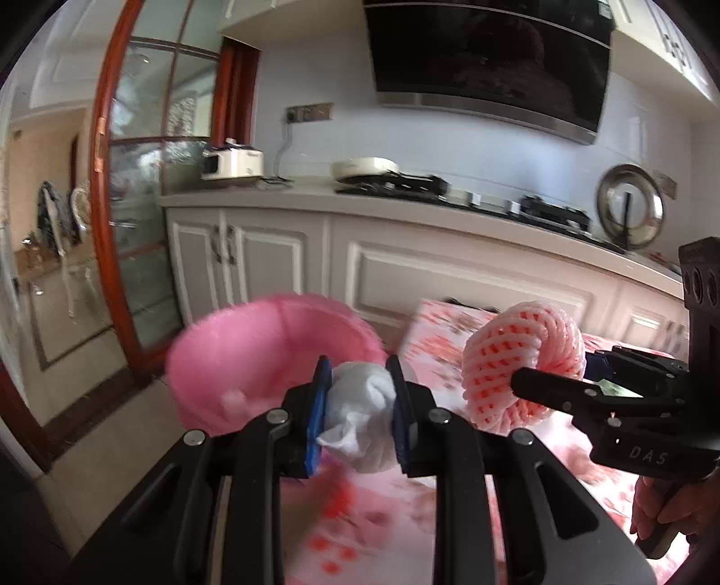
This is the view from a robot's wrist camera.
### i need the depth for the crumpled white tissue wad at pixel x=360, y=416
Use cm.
9.1

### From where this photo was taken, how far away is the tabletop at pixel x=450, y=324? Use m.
0.509

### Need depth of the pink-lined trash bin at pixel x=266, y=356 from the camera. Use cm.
40.2

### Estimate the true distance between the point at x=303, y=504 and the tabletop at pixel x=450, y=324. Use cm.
40.4

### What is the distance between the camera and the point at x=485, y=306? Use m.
0.595

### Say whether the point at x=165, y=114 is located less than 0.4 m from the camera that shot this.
No.

